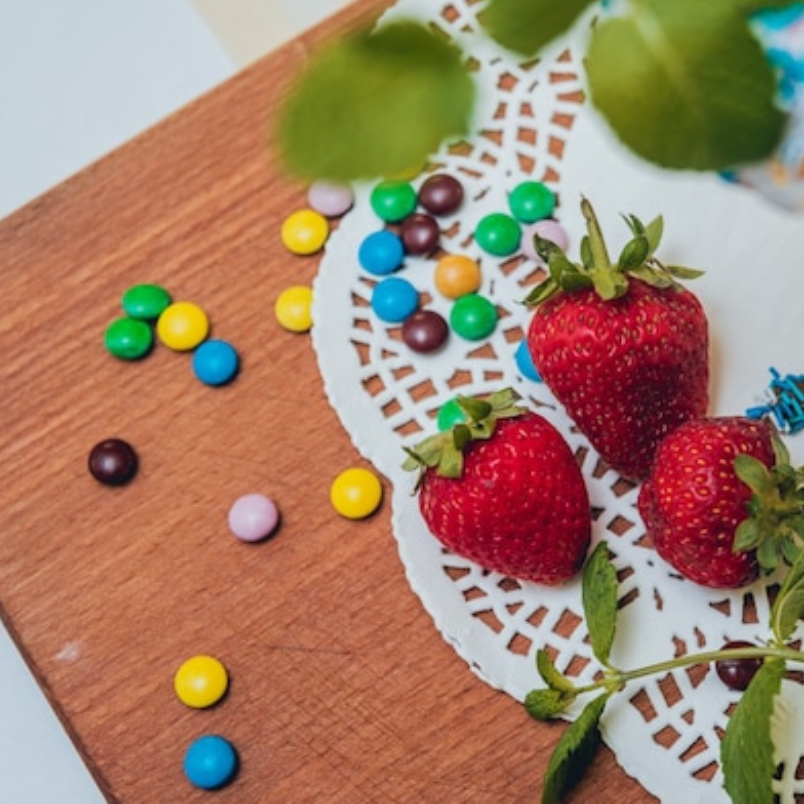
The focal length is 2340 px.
(1) Is the red strawberry at (x=620, y=343) more than 80 millimeters wide, edge to edge? Answer in JSON.
Solution: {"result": false}
(2) I want to know how far the red strawberry at (x=620, y=343) is from the camera. (Unit: millimetres) Answer in JSON.
Solution: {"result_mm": 512}
(3) In the real world, how long is the red strawberry at (x=620, y=343)? (Unit: millimetres) Answer in JSON.
Solution: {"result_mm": 61}
(4) The green mint leaf at (x=684, y=78) less wide than 70 millimeters? Answer in JSON.
Solution: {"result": true}
(5) ok so the blue sprinkle decoration at (x=790, y=403) and the green mint leaf at (x=684, y=78), which one is further away from the camera in this shot
Answer in JSON.
Solution: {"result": "blue sprinkle decoration"}
